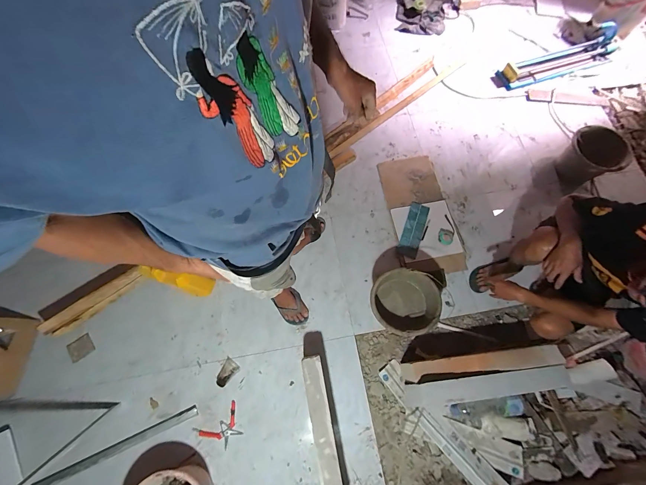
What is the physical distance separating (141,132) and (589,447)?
198.1 cm

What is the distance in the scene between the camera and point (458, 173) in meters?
1.67

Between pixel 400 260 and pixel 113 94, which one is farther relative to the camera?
pixel 400 260

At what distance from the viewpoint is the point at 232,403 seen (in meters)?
1.24

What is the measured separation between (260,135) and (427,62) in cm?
215.0

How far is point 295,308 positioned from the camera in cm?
131.8

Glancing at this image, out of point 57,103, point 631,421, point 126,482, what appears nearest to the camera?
point 57,103

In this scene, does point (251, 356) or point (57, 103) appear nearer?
point (57, 103)

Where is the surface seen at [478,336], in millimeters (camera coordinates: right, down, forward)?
(744, 448, 1366)

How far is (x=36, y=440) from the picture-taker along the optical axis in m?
1.23

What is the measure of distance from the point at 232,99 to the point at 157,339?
56.79 inches

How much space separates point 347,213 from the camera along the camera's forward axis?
1510 mm

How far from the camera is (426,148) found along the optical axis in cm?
170.4

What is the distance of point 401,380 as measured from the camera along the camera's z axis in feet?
4.20

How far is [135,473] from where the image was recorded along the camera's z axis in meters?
1.18

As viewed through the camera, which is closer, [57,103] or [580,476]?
[57,103]

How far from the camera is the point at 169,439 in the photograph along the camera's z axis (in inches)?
47.20

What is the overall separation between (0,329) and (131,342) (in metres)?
0.56

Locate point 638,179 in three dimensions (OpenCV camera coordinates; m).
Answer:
(1.979, -0.397, 1.785)

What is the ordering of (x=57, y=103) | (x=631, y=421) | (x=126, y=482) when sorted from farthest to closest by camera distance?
1. (x=631, y=421)
2. (x=126, y=482)
3. (x=57, y=103)

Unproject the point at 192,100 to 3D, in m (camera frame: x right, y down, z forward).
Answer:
(-0.084, -0.092, 0.184)

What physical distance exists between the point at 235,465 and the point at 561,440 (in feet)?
4.68

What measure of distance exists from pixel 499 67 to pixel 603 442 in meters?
2.26
